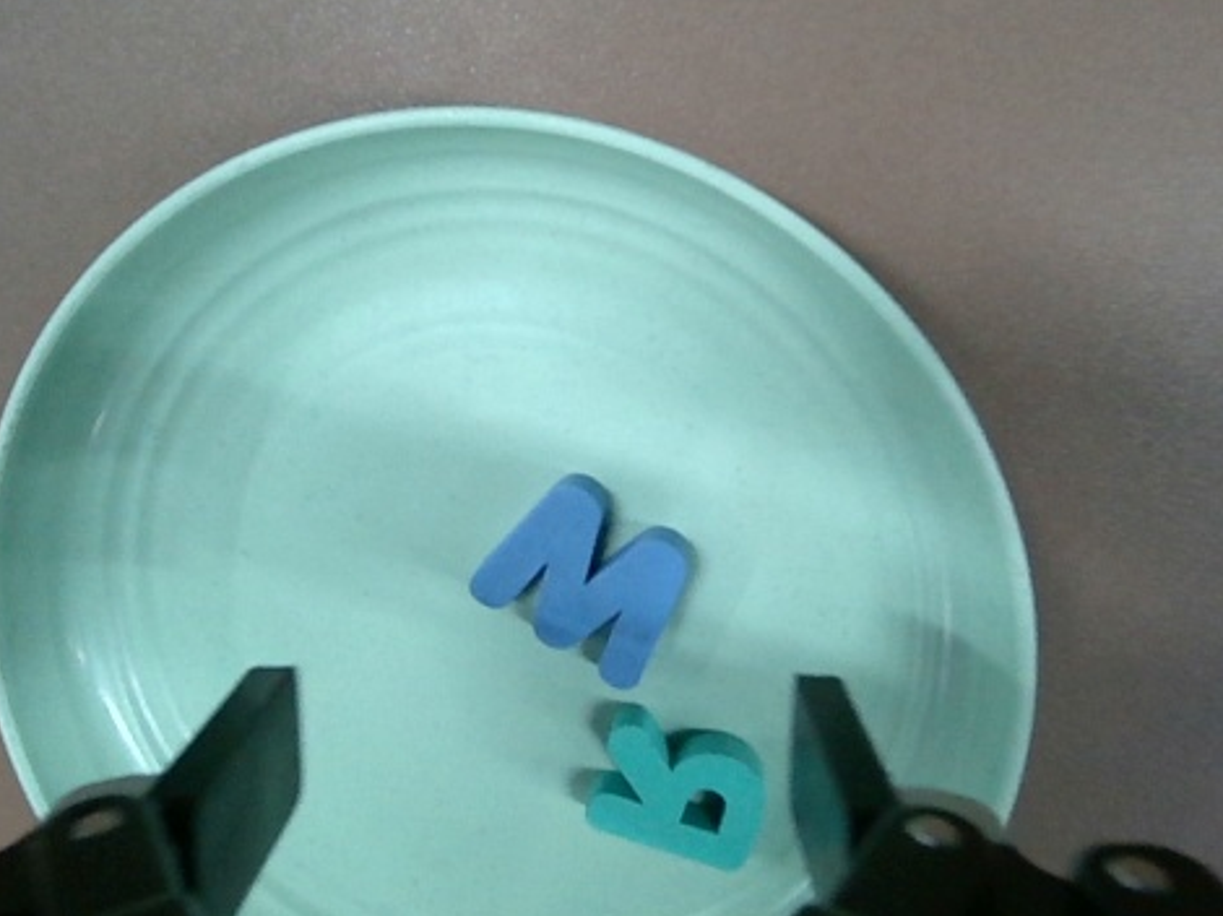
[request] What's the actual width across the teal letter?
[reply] 30 mm
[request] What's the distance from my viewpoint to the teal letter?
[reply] 203 mm
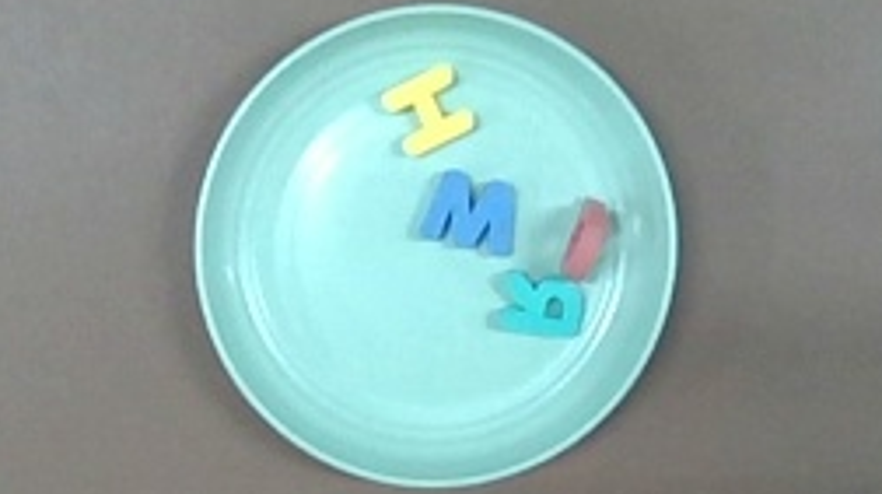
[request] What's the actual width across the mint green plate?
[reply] 202 mm
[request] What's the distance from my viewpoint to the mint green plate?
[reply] 590 mm
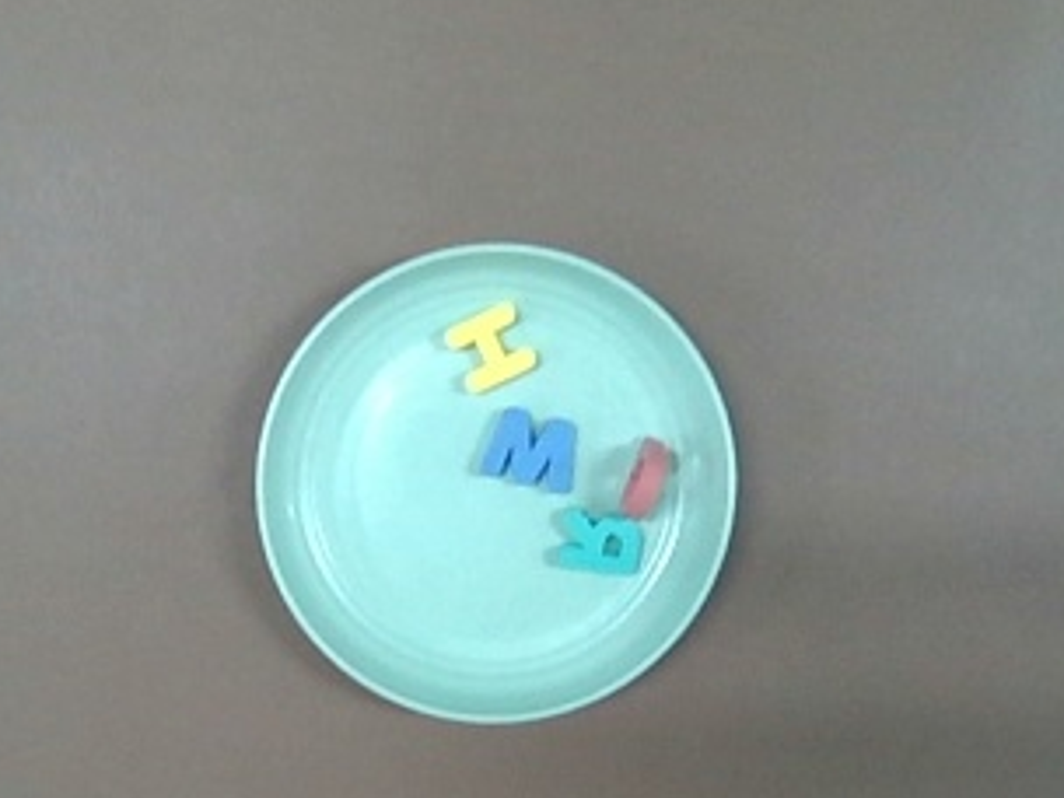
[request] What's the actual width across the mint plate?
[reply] 202 mm
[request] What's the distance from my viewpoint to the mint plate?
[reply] 593 mm
